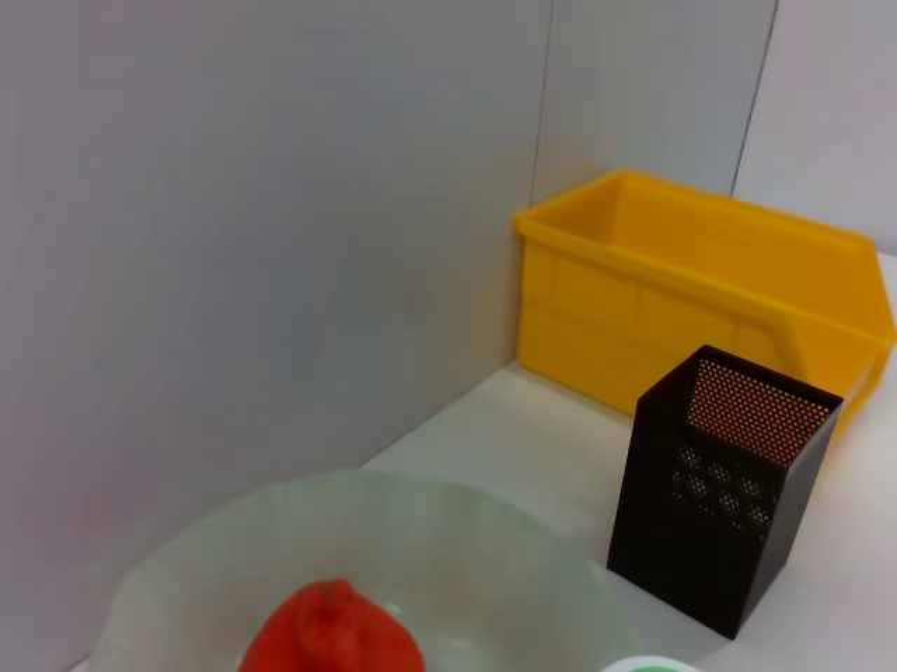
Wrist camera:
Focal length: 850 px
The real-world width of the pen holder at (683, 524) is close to 92mm.
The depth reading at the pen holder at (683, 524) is 410mm.
